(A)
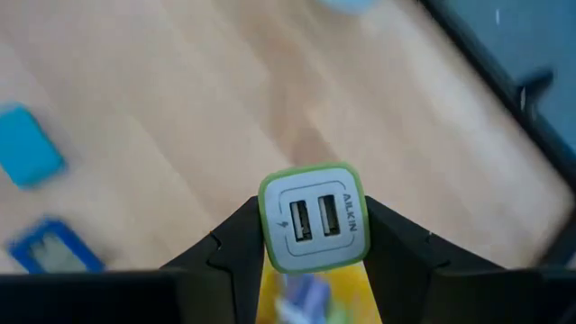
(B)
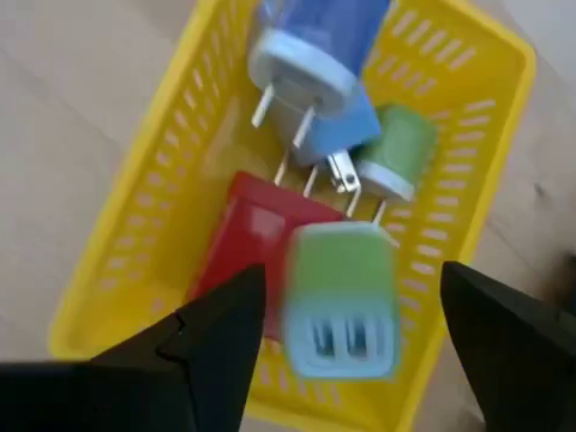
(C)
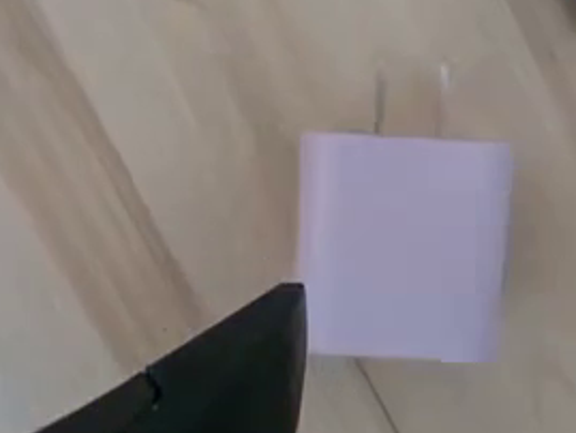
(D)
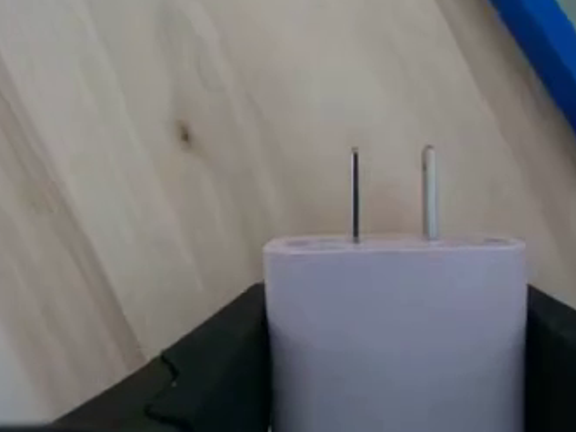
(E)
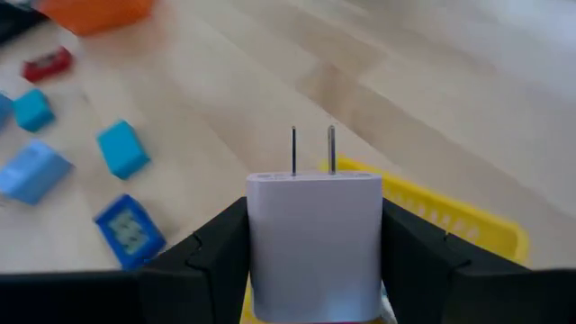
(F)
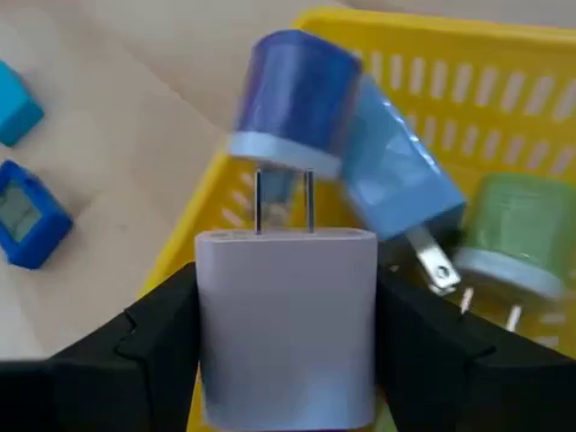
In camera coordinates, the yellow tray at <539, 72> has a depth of 11.6 cm.
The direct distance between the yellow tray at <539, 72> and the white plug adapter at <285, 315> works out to 9.9 cm.
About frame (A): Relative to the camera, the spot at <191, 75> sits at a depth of 29.7 cm.
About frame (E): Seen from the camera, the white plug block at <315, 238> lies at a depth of 8.3 cm.
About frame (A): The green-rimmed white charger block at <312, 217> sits 8.6 cm from the camera.
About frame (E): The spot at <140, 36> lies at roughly 42.6 cm from the camera.
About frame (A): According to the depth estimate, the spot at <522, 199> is 36.7 cm from the camera.
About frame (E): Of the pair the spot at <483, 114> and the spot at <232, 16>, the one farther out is the spot at <232, 16>.
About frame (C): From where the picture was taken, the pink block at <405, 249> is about 13.0 cm away.
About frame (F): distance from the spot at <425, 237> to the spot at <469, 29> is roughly 6.1 cm
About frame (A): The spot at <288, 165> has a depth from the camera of 30.1 cm.
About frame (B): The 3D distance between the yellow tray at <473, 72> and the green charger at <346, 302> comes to 11.0 cm.
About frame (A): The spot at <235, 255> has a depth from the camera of 6.4 cm.
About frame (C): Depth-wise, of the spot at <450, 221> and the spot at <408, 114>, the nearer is the spot at <450, 221>.
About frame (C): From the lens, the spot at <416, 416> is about 16.0 cm away.
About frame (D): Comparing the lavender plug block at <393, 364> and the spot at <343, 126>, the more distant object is the spot at <343, 126>.
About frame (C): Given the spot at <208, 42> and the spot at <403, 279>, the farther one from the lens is the spot at <208, 42>.
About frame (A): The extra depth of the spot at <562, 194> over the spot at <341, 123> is 5.8 cm.
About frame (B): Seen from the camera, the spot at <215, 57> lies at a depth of 13.1 cm.
